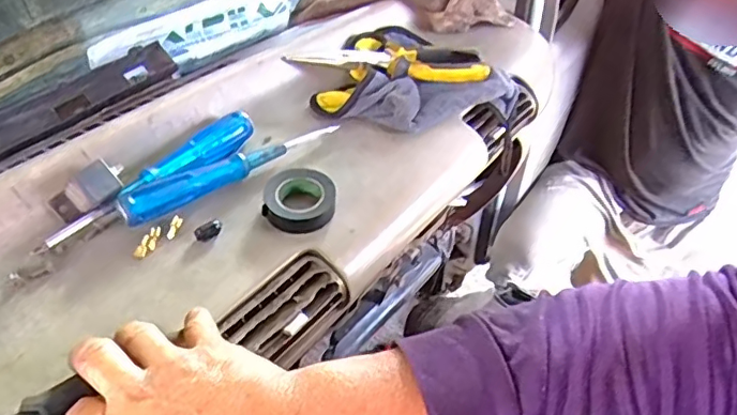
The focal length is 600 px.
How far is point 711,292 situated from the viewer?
29.9 centimetres

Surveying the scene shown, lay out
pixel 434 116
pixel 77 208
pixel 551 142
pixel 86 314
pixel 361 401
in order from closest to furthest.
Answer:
pixel 361 401 < pixel 86 314 < pixel 77 208 < pixel 434 116 < pixel 551 142

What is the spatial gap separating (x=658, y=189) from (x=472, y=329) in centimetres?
98.2

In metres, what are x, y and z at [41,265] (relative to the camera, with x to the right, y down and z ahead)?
(-0.230, 0.041, 0.420)

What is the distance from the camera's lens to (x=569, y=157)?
3.795 ft

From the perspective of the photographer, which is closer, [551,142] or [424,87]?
[424,87]

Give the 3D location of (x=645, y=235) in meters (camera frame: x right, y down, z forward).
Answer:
(0.584, 0.060, 1.262)

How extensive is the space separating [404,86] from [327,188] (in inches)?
5.54

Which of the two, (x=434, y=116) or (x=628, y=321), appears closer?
(x=628, y=321)

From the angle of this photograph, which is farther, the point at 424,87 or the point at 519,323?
the point at 424,87

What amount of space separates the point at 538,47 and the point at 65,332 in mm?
537

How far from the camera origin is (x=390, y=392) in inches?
11.13

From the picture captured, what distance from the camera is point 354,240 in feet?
1.525

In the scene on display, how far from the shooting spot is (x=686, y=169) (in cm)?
110.4

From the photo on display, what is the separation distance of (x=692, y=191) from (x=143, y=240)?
3.641 feet

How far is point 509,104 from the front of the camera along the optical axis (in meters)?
0.591

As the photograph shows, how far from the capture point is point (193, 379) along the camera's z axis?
0.294m

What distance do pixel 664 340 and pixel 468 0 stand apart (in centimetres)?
43.3

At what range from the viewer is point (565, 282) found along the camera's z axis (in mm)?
1257

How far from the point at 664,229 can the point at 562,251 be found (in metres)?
0.247

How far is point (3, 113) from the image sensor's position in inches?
19.48

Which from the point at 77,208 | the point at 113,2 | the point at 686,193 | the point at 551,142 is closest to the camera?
the point at 77,208

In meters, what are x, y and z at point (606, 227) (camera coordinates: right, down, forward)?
(0.481, 0.040, 1.206)
